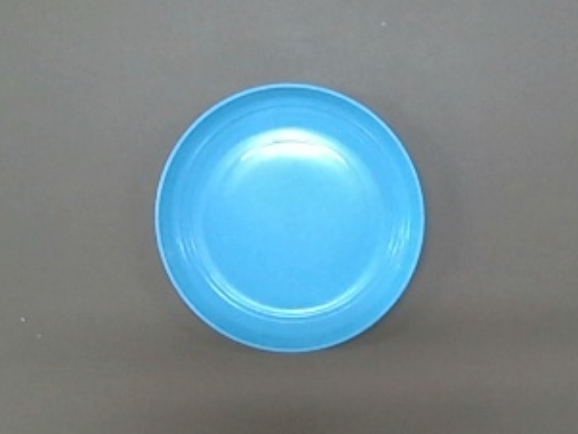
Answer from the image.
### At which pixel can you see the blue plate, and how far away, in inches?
(289, 218), 22 in

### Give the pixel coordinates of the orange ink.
The camera can't see the orange ink from here.

